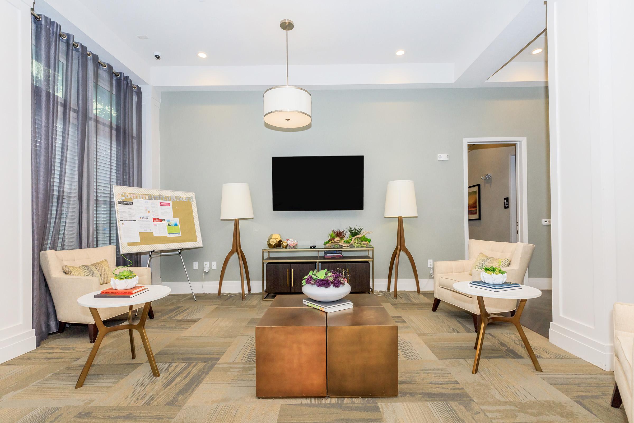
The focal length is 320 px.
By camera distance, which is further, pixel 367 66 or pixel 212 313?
pixel 367 66

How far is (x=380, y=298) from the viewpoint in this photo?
417 centimetres

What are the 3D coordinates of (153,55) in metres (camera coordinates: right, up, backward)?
(-2.13, 2.03, -4.18)

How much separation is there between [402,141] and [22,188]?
430 centimetres

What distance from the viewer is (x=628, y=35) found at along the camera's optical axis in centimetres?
217

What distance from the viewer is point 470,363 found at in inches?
91.0

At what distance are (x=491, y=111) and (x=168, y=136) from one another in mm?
4766

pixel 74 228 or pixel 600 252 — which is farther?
pixel 74 228

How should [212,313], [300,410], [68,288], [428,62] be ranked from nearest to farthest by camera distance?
1. [300,410]
2. [68,288]
3. [212,313]
4. [428,62]

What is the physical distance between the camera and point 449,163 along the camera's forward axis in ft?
15.4

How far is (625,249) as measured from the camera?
2.16m

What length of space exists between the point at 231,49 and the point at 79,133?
198 cm

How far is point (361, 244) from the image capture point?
171 inches

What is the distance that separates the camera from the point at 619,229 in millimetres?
2176

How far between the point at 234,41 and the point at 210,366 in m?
3.51

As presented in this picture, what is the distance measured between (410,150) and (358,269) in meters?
1.92

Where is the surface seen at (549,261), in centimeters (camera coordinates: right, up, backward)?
(336, -72, -462)

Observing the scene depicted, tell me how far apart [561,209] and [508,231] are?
3.16 meters

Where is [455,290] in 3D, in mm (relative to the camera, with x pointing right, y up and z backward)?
(1402, -805, -3246)

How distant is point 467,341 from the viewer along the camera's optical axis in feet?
8.95

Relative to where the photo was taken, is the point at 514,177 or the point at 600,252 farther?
the point at 514,177

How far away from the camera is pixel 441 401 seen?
1.83 metres

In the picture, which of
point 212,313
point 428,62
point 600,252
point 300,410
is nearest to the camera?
point 300,410
